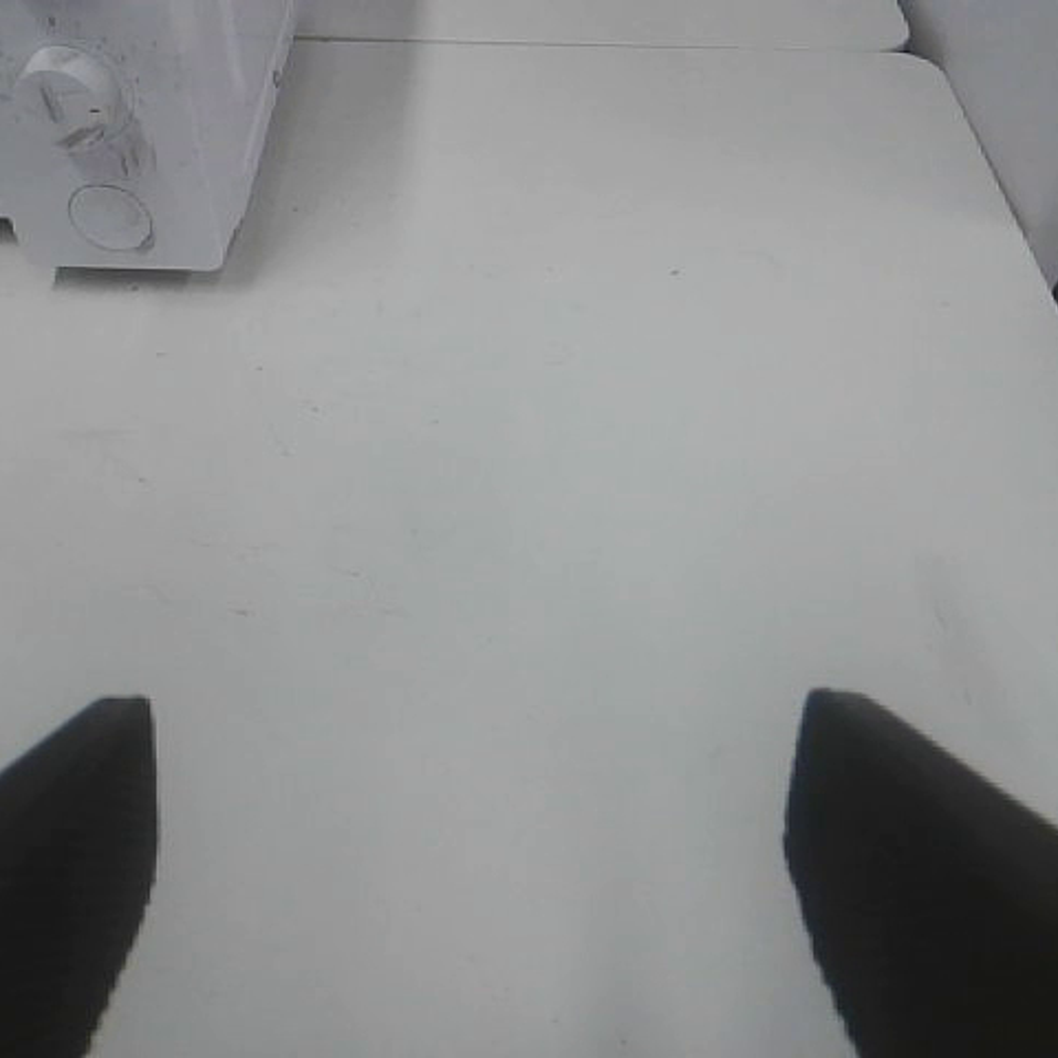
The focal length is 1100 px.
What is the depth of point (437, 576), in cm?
42.7
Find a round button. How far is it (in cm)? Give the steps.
Location: (111, 217)
Edge pixels: (69, 218), (150, 218)
Apparent span = 150 - 69 = 81 px
True span ≈ 3.7 cm
Distance = focal length × true span / apparent span = 1100 × 3.7 / 81 = 50.2 cm
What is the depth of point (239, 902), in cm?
34.5
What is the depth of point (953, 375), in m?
0.51
